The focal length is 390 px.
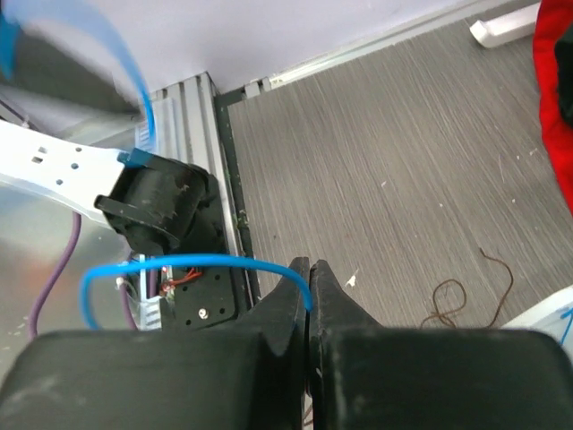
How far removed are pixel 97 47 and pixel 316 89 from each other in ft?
1.053

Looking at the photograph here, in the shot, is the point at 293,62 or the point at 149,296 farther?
the point at 293,62

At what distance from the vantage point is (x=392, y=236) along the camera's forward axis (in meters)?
0.409

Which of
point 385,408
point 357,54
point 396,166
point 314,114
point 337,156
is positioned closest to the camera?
point 385,408

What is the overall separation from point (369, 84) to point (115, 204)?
358mm

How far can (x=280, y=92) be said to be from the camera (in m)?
0.567

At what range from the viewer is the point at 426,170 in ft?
1.423

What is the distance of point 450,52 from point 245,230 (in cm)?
36.2

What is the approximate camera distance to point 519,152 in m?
0.408

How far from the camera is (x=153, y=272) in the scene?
48.6cm

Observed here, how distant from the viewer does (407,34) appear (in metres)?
0.563

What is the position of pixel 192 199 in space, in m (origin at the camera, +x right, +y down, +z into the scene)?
(-0.088, -0.015, 0.374)

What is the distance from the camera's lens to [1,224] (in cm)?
60.5

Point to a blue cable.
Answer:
[192, 262]

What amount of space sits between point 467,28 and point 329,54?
0.204 meters

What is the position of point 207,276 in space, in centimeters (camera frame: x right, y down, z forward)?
(-8.8, 6.9, 44.2)

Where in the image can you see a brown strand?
(510, 280)

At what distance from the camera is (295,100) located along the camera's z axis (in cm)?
55.0

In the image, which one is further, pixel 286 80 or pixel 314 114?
pixel 286 80
